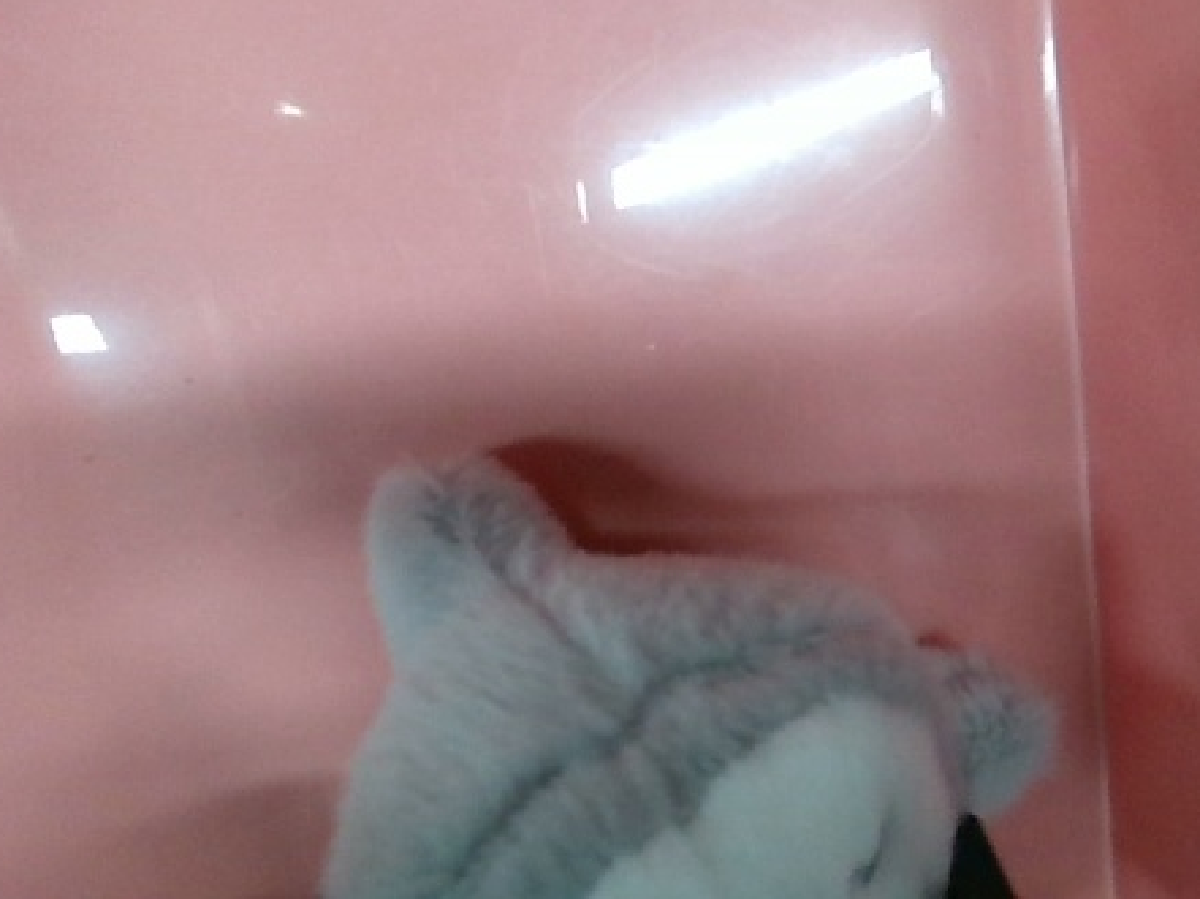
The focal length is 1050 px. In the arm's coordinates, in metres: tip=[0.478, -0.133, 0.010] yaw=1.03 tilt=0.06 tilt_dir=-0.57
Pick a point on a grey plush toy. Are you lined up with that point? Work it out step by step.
Grey plush toy: pixel (661, 875)
Spot straight below the gripper: (682, 812)
Gap right in the picture ≈ 0.001 m
Gap up in the picture ≈ 0.027 m (measured parallel to the ground, though from here the point appears below the landing spot)
Picture right, in the arm's axes = (cos(yaw), sin(yaw)) = (cos(1.03), sin(1.03)) = (0.515, 0.857)
Picture up, in the arm's axes = (-sin(yaw), cos(yaw)) = (-0.857, 0.515)
Move = gap right * picture right + gap up * picture up = 0.001 * (0.515, 0.857) + 0.027 * (-0.857, 0.515) = (-0.023, 0.015) m
Target = tip + move = (0.478, -0.133) + (-0.023, 0.015) = (0.455, -0.118) m
Distance to move = sqrt((-0.023)^2 + 0.015^2) = 0.027 m
Lined up (within 0.02 m)? 0.027 >= 0.02, so no
